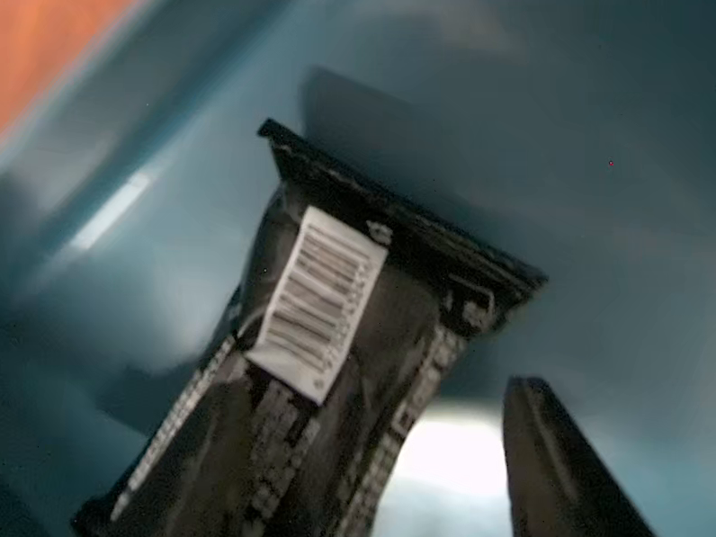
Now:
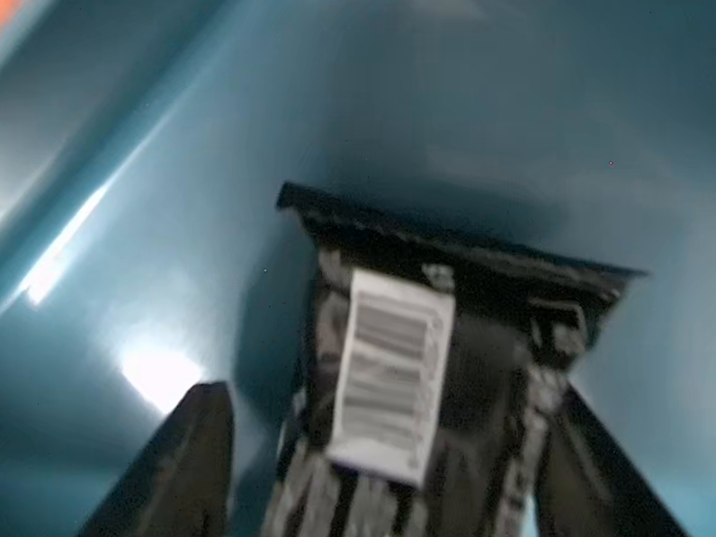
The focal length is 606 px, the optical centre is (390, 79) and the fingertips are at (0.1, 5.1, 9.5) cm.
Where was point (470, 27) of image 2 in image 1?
[493, 43]
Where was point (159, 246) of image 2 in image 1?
[202, 214]
